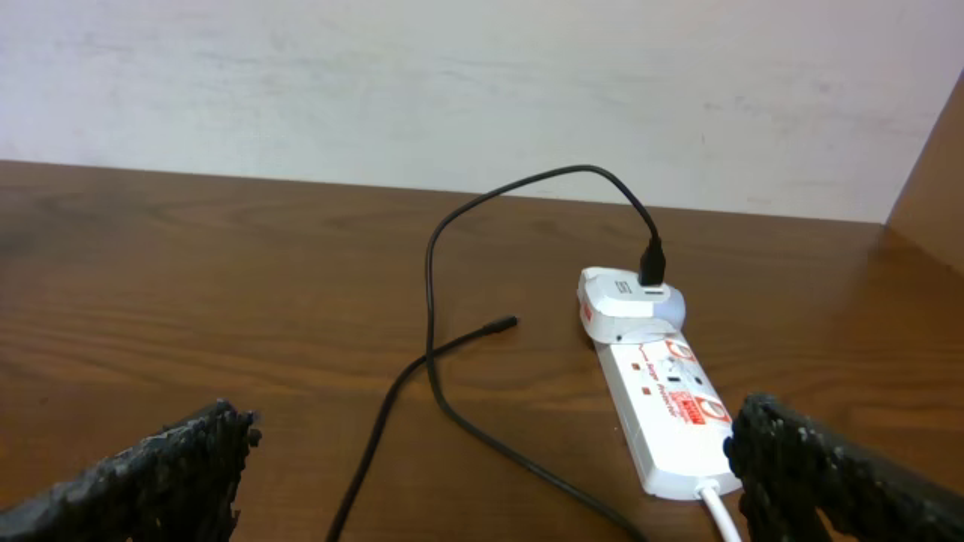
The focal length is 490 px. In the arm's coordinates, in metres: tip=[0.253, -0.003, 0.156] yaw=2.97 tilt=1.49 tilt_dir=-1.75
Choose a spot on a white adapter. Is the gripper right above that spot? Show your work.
White adapter: at (621, 301)
Spot straight below the gripper: below the image
Gap right in the image ≈ 0.106 m
Gap up in the image ≈ 0.224 m
Image right, in the arm's axes = (cos(yaw), sin(yaw)) = (cos(2.97), sin(2.97)) = (-0.985, 0.171)
Image up, in the arm's axes = (-sin(yaw), cos(yaw)) = (-0.171, -0.985)
Move = gap right × image right + gap up × image up = 0.106 × (-0.985, 0.171) + 0.224 × (-0.171, -0.985) = (-0.143, -0.203) m
Goal = tip + move = (0.253, -0.003) + (-0.143, -0.203) = (0.110, -0.206) m
Distance to move = √((-0.143)² + (-0.203)²) = 0.248 m
Lined up (within 0.02 m)? 0.248 ≥ 0.02, so no
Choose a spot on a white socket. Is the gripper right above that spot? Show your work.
White socket: at (672, 393)
Spot straight below the gripper: below the image
Gap right in the image ≈ 0.129 m
Gap up in the image ≈ 0.163 m
Image right, in the arm's axes = (cos(yaw), sin(yaw)) = (cos(2.97), sin(2.97)) = (-0.985, 0.171)
Image up, in the arm's axes = (-sin(yaw), cos(yaw)) = (-0.171, -0.985)
Move = gap right × image right + gap up × image up = 0.129 × (-0.985, 0.171) + 0.163 × (-0.171, -0.985) = (-0.155, -0.138) m
Goal = tip + move = (0.253, -0.003) + (-0.155, -0.138) = (0.098, -0.141) m
Distance to move = √((-0.155)² + (-0.138)²) = 0.208 m
Lined up (within 0.02 m)? 0.208 ≥ 0.02, so no
